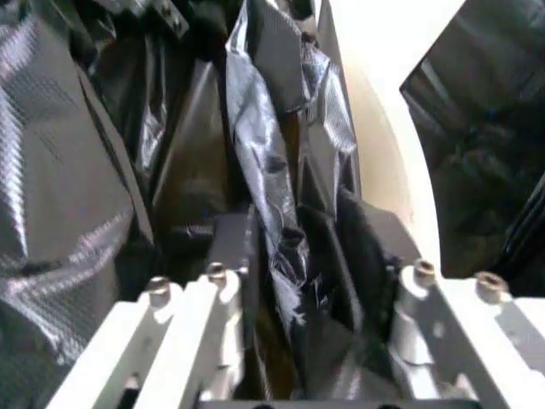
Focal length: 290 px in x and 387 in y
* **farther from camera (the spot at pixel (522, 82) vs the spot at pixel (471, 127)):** The spot at pixel (471, 127).
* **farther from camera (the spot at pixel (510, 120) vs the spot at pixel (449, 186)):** The spot at pixel (449, 186).
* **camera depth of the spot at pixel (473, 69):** 31 cm.
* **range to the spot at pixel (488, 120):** 31 cm.
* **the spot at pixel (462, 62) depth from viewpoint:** 31 cm.
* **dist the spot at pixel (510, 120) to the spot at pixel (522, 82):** 3 cm.
